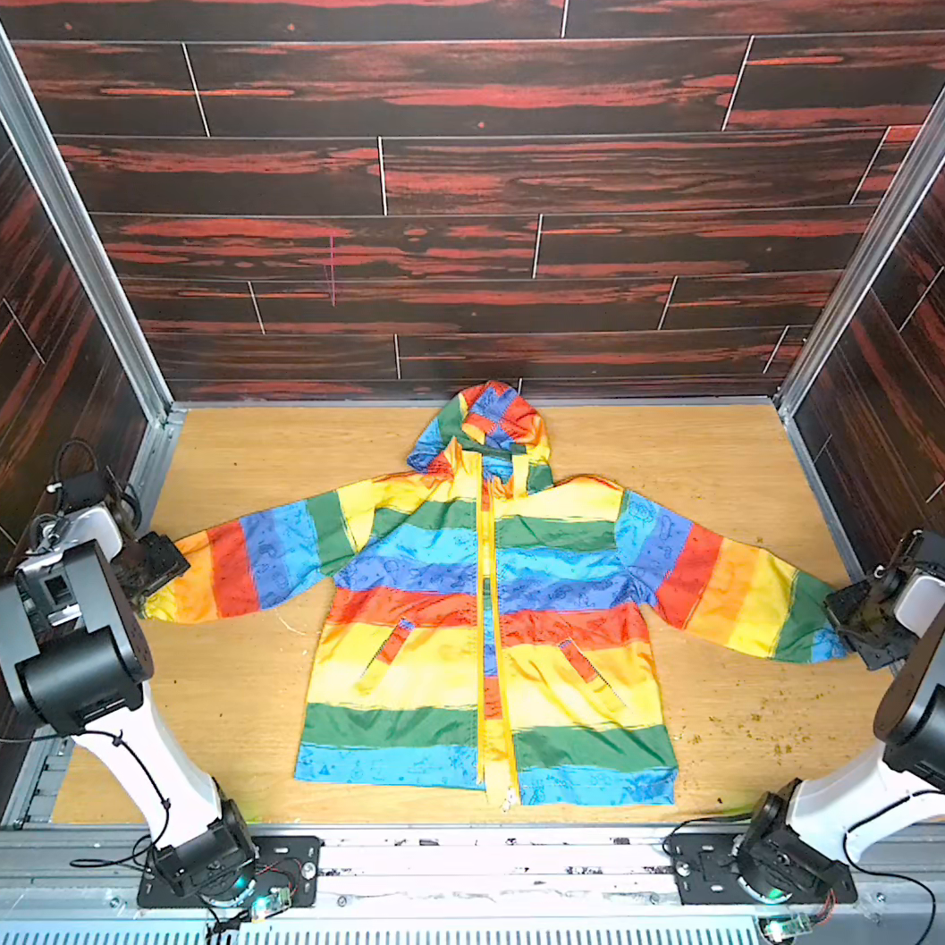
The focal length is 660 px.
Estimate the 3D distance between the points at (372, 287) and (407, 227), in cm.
12.3
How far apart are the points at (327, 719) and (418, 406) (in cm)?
58.7
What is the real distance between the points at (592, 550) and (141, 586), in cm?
65.0
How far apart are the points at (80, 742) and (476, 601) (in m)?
0.553
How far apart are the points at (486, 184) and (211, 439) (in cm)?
64.6
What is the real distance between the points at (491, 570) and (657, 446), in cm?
40.1
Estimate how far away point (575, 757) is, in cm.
83.0
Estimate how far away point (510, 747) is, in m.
0.839
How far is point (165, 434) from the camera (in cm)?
121.1
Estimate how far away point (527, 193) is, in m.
0.927
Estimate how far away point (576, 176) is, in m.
0.909
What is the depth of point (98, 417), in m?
1.075
